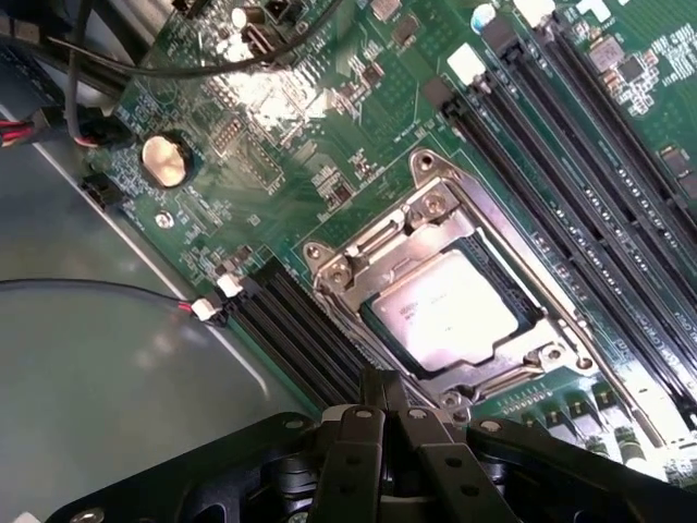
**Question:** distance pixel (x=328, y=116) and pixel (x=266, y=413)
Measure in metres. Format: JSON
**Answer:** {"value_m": 0.13}

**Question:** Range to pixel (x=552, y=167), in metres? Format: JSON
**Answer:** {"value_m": 0.13}

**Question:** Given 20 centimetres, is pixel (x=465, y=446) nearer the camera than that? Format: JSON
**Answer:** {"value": true}

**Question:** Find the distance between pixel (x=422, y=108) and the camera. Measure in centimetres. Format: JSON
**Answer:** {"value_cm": 14}

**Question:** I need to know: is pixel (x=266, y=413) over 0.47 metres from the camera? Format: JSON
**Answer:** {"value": false}

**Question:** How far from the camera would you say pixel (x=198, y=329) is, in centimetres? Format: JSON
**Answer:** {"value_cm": 19}

